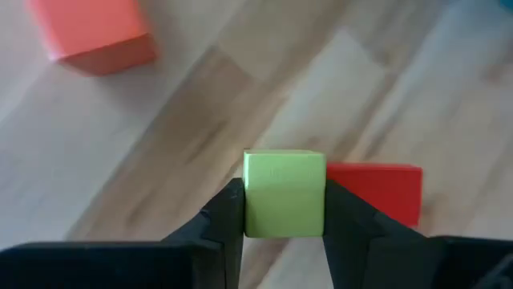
Operator: Working up from the photo's lower edge, would the green block seen at column 284, row 177 be met sooner than the orange block seen at column 98, row 39?
Robot: Yes
Operator: If a pointer moved straight across the picture from right to left, would it pass the green block seen at column 284, row 177 before the orange block seen at column 98, row 39?
Robot: Yes
Operator: Once the image is turned upside down by a half-turn rotation, is the orange block seen at column 98, row 39 on the left or right of the red block seen at column 385, row 184?
Robot: Right
Operator: If motion from the red block seen at column 385, row 184's position to the green block seen at column 284, row 177's position continued one more equal step, would it end up to the left or right of the green block seen at column 284, row 177?
Robot: Left
Operator: Suppose a lens blur is added that grows stronger with distance from the camera. Which of the orange block seen at column 98, row 39 or the red block seen at column 385, row 184 would be less blurred?
Robot: The orange block
Operator: Is the claim 'the orange block seen at column 98, row 39 is nearer the camera than the red block seen at column 385, row 184' false?
Robot: No
